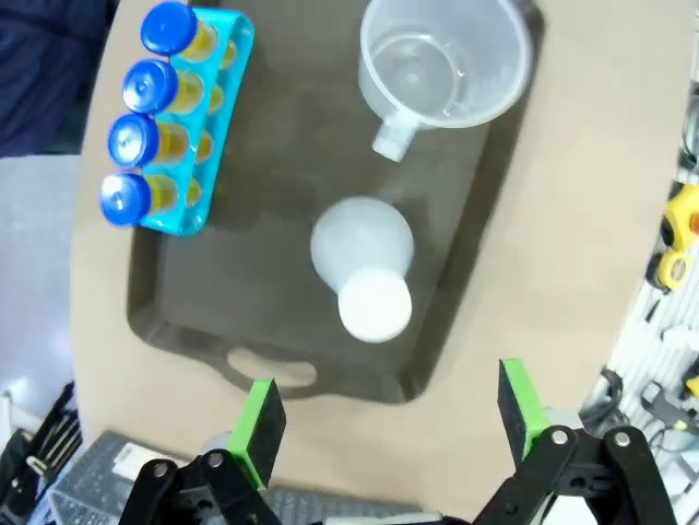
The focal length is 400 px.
Work out which of the point at (x=292, y=117) and the point at (x=201, y=371) is closer to the camera.
A) the point at (x=201, y=371)
B) the point at (x=292, y=117)
B) the point at (x=292, y=117)
is the point at (x=257, y=80) further away than 500 millimetres from cam
A) No
B) Yes
A) No
which is deeper the blue rack at pixel (x=212, y=131) or the point at (x=239, y=494)
A) the point at (x=239, y=494)
B) the blue rack at pixel (x=212, y=131)
B) the blue rack at pixel (x=212, y=131)
How far is the point at (x=70, y=58) from where the picture was taken?
A) 906 millimetres
B) 546 millimetres
C) 329 millimetres
D) 1503 millimetres
C) 329 millimetres
